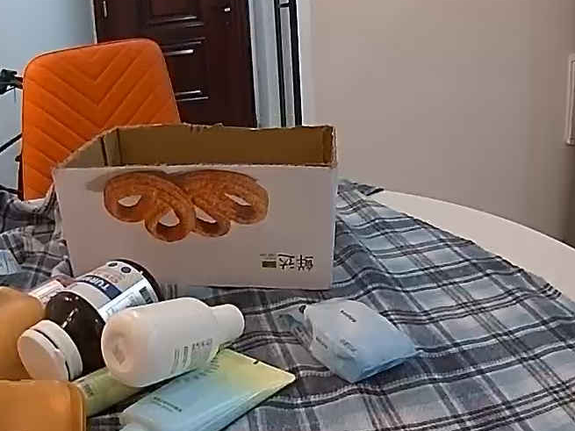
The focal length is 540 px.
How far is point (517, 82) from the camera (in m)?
1.575
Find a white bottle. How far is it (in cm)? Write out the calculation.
Pixel: (172, 341)
Opposite edges: (161, 302), (185, 373)
Span in the image = sqrt((185 - 161)^2 + (373 - 302)^2) = 75 px
True span: about 3.8 cm
Depth = focal length * true span / span in the image = 540 * 3.8 / 75 = 27.4 cm
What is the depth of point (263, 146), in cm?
46.5
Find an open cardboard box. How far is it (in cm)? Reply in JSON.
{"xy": [199, 218], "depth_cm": 36.9}
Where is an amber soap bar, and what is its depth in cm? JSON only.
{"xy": [28, 416], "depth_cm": 23.7}
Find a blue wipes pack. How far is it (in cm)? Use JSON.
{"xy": [356, 341], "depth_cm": 29.0}
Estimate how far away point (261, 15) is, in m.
3.374
